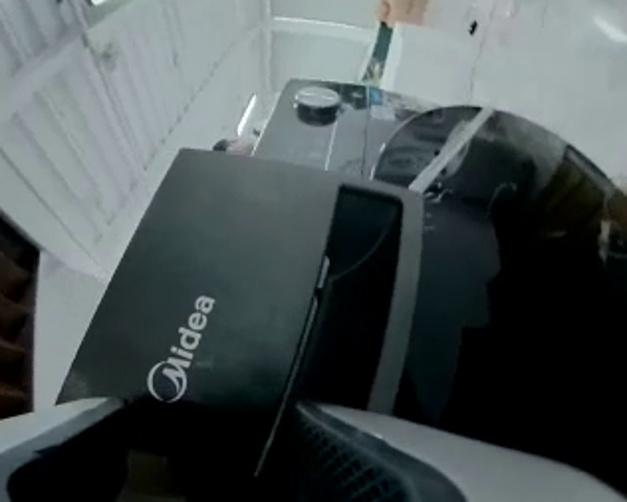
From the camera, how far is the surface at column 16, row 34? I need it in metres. 0.99
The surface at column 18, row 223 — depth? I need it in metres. 1.23
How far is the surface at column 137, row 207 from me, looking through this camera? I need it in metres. 2.81
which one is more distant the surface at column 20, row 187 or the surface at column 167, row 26 surface at column 167, row 26
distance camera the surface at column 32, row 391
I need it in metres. 1.15
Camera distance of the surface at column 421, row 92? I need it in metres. 2.81
